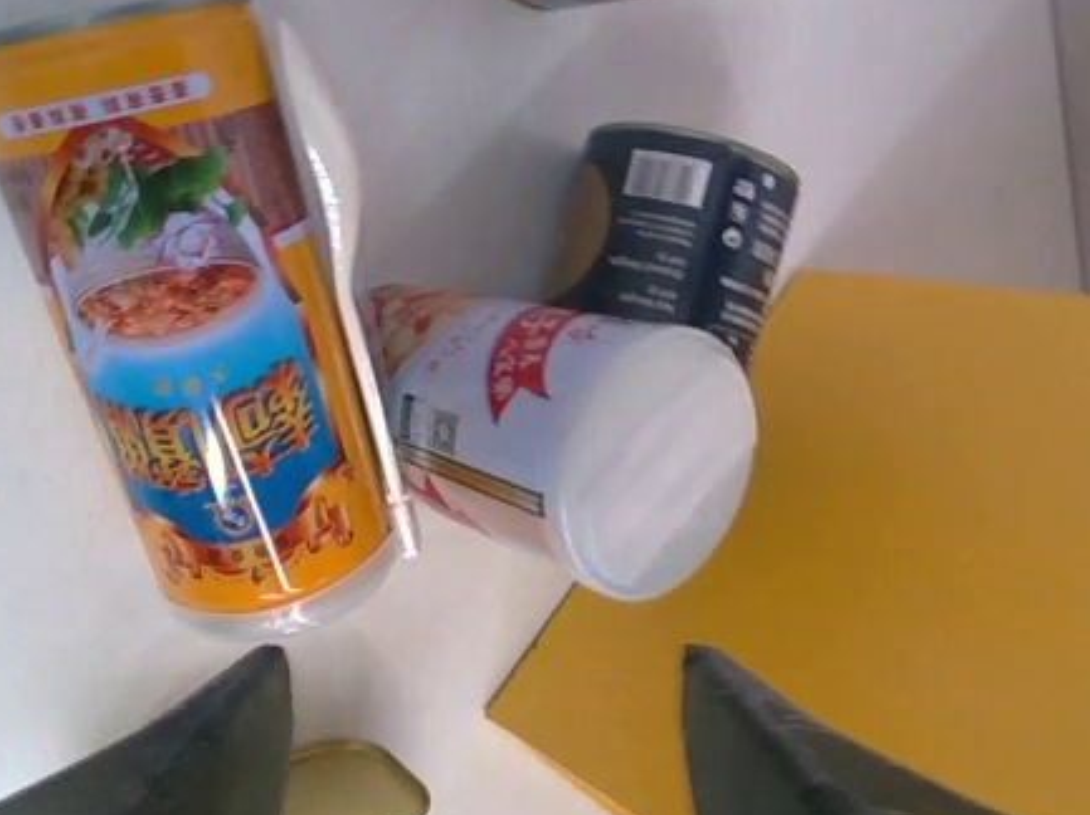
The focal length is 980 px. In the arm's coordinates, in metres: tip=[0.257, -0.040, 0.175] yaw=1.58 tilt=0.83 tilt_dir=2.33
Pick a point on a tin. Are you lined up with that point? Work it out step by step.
Tin: pixel (129, 121)
Going straight down, the gripper lands at: (198, 507)
Error right in the picture ≈ -0.007 m
Error up in the picture ≈ 0.082 m
Picture right, in the arm's axes = (cos(yaw), sin(yaw)) = (cos(1.58), sin(1.58)) = (-0.009, 1.000)
Picture up, in the arm's axes = (-sin(yaw), cos(yaw)) = (-1.000, -0.009)
Move = error right × picture right + error up × picture up = -0.007 × (-0.009, 1.000) + 0.082 × (-1.000, -0.009) = (-0.082, -0.008) m
Goal = tip + move = (0.257, -0.040) + (-0.082, -0.008) = (0.175, -0.048) m
Length of the move = √((-0.082)² + (-0.008)²) = 0.082 m
Lined up (within 0.02 m)? 0.082 ≥ 0.02, so no
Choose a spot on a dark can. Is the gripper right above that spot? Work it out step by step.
Dark can: pixel (678, 220)
Going straight down, the gripper lands at: (198, 507)
Error right in the picture ≈ 0.153 m
Error up in the picture ≈ 0.060 m
Picture right, in the arm's axes = (cos(yaw), sin(yaw)) = (cos(1.58), sin(1.58)) = (-0.009, 1.000)
Picture up, in the arm's axes = (-sin(yaw), cos(yaw)) = (-1.000, -0.009)
Move = error right × picture right + error up × picture up = 0.153 × (-0.009, 1.000) + 0.060 × (-1.000, -0.009) = (-0.061, 0.152) m
Goal = tip + move = (0.257, -0.040) + (-0.061, 0.152) = (0.196, 0.112) m
Length of the move = √((-0.061)² + 0.152²) = 0.164 m
Lined up (within 0.02 m)? 0.164 ≥ 0.02, so no
